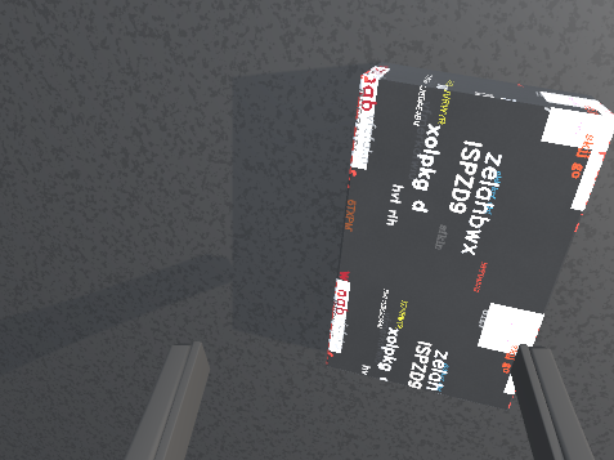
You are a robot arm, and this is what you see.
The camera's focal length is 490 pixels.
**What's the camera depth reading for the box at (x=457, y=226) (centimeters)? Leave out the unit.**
15.9

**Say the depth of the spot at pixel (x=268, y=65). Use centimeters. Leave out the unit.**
19.8

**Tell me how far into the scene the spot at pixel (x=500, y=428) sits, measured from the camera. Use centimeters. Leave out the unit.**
23.7

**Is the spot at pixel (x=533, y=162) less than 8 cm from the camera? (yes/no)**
No

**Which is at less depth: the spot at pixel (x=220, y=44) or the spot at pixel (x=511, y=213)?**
spot at pixel (x=511, y=213)

